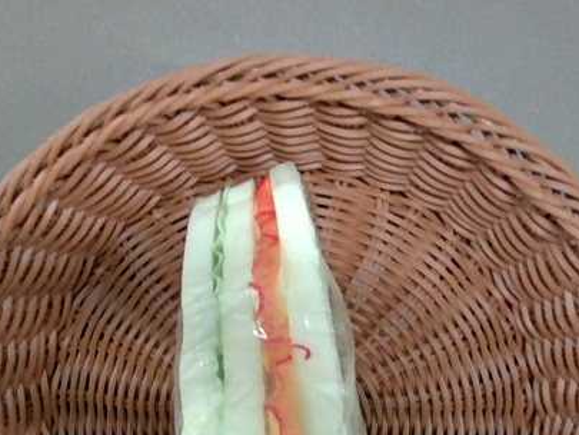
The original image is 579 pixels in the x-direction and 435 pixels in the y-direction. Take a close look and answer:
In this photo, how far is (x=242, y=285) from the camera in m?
0.182

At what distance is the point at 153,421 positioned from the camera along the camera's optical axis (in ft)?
0.809

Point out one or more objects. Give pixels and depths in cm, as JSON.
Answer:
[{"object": "upright sandwich", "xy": [266, 378], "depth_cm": 15.8}]

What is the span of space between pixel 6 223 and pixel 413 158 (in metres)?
0.155

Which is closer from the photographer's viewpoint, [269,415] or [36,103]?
[269,415]

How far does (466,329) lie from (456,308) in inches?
0.40

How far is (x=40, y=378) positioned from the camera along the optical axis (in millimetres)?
245

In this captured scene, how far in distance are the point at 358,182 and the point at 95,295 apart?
12.8cm

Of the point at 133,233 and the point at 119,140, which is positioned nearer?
the point at 119,140

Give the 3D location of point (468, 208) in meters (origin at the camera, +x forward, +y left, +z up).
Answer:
(0.226, -0.072, 0.003)

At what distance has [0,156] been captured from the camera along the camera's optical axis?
10.28 inches

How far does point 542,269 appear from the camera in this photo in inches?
8.53

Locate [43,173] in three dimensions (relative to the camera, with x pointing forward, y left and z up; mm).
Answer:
(202, 89, 15)

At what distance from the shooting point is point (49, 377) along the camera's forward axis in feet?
0.817

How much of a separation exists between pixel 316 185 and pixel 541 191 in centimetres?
9.1

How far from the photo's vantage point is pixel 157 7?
25.9cm

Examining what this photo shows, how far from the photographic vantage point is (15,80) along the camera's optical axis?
10.26 inches

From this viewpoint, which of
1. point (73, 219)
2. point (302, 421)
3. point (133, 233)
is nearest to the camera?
point (302, 421)
